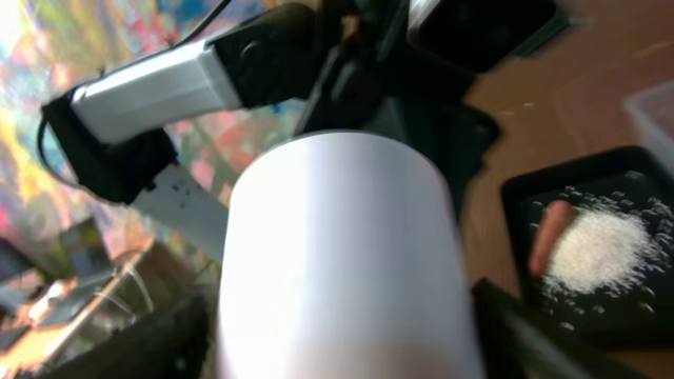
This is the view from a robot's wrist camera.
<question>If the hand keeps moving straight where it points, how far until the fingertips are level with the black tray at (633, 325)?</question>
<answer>7.2 in</answer>
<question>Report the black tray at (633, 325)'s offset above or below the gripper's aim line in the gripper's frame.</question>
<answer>7.8 in down</answer>
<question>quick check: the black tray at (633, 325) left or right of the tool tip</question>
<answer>Right</answer>
